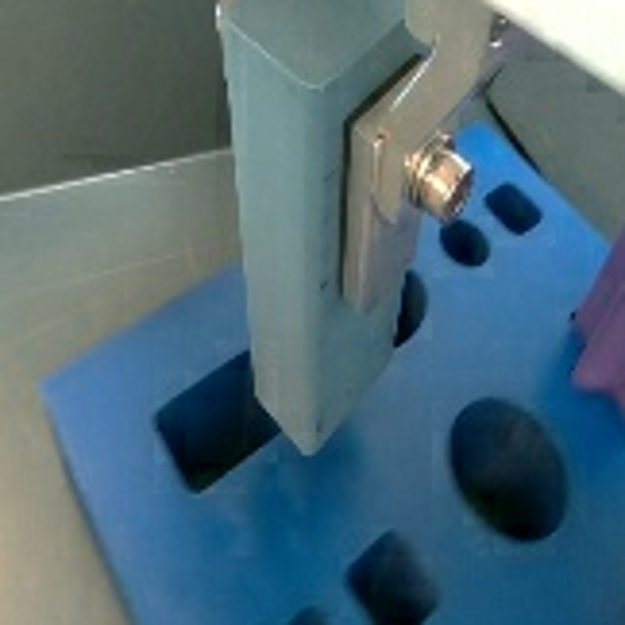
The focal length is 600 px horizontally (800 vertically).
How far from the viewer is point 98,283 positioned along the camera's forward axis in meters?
0.295

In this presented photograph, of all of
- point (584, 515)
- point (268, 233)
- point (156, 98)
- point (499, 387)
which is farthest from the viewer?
point (156, 98)

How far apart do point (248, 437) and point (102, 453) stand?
0.232 feet

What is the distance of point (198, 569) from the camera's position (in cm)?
18.0

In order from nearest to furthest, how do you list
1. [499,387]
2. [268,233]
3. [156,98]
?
[268,233] → [499,387] → [156,98]

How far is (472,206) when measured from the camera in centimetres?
27.8

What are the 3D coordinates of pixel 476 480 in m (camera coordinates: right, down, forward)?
(0.068, 0.053, 0.251)

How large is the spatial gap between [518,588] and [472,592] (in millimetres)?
16

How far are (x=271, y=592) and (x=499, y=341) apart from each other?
119 millimetres

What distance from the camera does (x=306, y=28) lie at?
11.3 cm

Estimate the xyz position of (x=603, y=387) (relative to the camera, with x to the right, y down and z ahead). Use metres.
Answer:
(0.111, 0.022, 0.231)

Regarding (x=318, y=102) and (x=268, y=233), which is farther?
(x=268, y=233)

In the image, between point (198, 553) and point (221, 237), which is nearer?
point (198, 553)

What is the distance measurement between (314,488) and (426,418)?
0.047m

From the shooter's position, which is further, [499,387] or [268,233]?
[499,387]

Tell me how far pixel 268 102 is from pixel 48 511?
178 millimetres

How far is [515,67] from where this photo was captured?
15.60 inches

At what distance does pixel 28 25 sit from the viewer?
0.289 m

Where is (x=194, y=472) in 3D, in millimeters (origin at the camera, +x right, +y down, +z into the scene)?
(-47, 48, 239)

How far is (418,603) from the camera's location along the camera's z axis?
19.7 centimetres

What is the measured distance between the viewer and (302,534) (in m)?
0.190

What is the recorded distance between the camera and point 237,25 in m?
0.113

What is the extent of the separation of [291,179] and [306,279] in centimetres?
2.3
